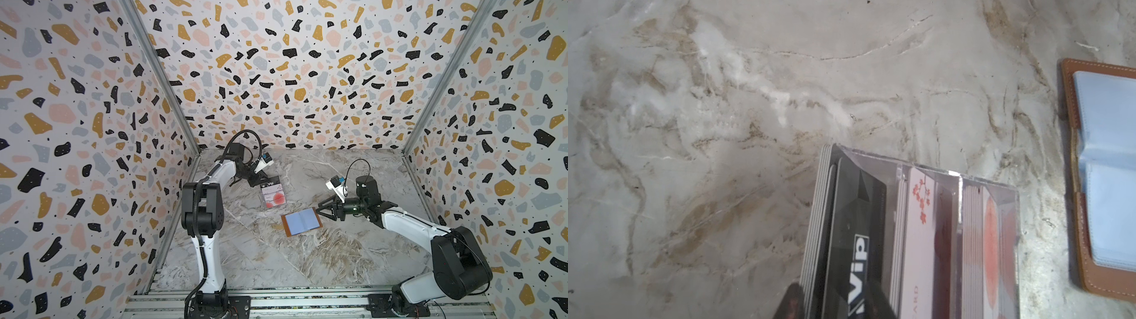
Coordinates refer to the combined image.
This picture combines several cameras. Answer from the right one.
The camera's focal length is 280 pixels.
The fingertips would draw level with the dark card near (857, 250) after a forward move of 2.4 centimeters.
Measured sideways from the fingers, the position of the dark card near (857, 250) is 1.1 centimeters right.
